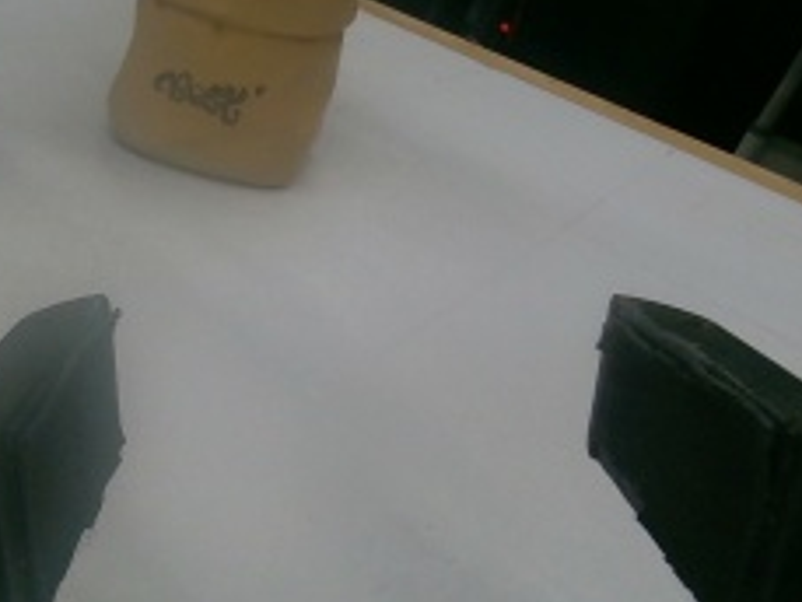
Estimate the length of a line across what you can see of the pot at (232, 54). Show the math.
Real span ≈ 7.2 cm
Edges: (136, 23), (334, 81)
Span in the image = sqrt((334 - 136)^2 + (81 - 23)^2) = 206 px
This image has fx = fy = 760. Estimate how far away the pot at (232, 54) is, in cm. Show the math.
Distance from the camera = focal length * real span / span in the image = 760 * 7.2 / 206 = 26.6 cm
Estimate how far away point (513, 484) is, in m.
0.192
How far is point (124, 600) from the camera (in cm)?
14.7
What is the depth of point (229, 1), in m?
0.246
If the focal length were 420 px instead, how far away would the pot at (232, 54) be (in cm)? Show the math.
Distance from the camera = focal length * real span / span in the image = 420 * 7.2 / 206 = 14.7 cm
